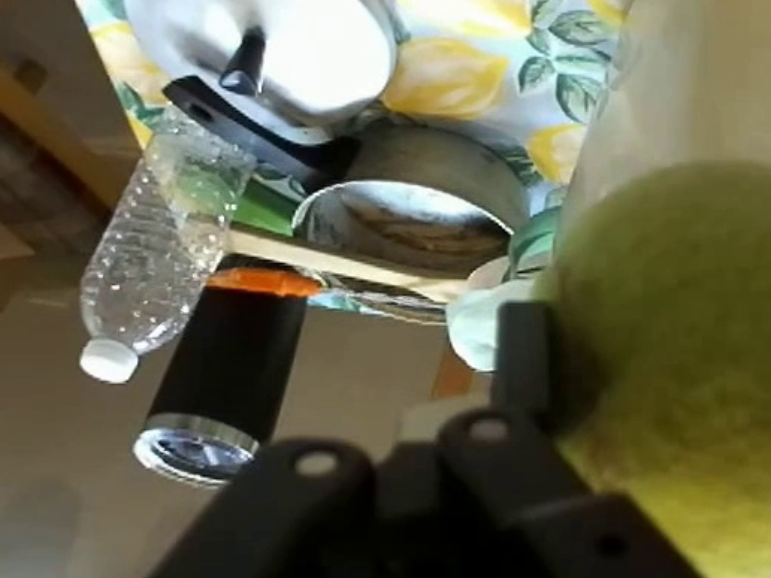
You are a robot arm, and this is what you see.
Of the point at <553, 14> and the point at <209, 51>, the point at <553, 14> is lower.
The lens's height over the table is 0.45 m.
